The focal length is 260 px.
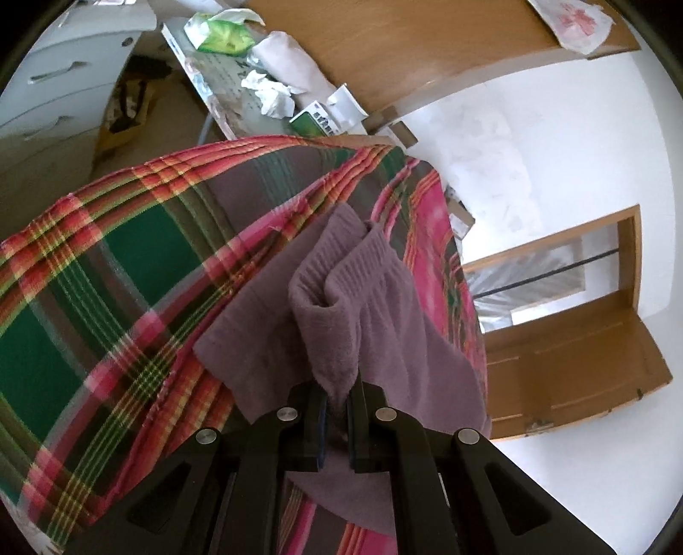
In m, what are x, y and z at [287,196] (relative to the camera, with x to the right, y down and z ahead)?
(-0.035, -0.065, 0.166)

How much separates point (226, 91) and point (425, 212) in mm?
443

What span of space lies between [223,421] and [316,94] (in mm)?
567

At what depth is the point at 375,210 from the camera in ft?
0.964

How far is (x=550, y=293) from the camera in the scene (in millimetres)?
1622

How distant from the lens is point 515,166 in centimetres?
106.3

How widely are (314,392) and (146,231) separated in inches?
3.77

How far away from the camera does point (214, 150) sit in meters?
0.130

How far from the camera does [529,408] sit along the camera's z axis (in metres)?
1.182

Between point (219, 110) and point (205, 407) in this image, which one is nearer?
point (205, 407)

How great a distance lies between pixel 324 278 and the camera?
12.2 centimetres

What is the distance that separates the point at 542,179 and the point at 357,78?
1119 mm

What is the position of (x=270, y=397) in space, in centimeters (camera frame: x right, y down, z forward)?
(-3.2, 4.7, 11.1)

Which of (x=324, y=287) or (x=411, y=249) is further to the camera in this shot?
(x=411, y=249)

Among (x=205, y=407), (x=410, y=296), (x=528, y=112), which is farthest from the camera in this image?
(x=528, y=112)

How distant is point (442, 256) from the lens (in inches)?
21.34

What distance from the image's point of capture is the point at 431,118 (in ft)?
3.602

